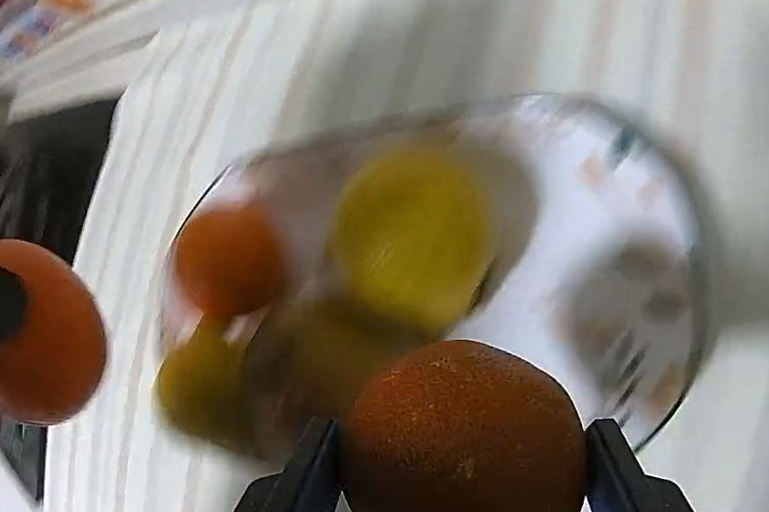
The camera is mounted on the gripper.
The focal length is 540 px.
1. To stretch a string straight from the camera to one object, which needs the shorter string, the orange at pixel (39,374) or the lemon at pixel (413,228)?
the orange
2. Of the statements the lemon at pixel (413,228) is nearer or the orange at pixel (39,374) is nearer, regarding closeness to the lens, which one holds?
the orange is nearer
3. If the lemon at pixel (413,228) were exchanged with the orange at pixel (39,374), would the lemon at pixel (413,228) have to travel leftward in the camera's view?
yes
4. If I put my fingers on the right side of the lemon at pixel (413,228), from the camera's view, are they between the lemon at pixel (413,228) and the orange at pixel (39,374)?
no
